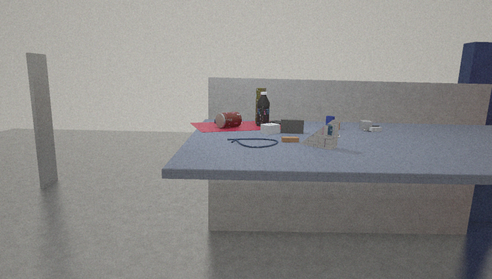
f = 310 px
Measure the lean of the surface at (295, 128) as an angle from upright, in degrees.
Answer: 0
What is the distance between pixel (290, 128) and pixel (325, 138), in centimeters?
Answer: 31
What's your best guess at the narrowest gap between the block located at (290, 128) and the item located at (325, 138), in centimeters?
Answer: 18
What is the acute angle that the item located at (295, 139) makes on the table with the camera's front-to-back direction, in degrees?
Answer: 84
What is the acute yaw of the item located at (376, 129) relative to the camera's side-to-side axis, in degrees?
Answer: 21
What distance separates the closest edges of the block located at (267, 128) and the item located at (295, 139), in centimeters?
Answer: 14
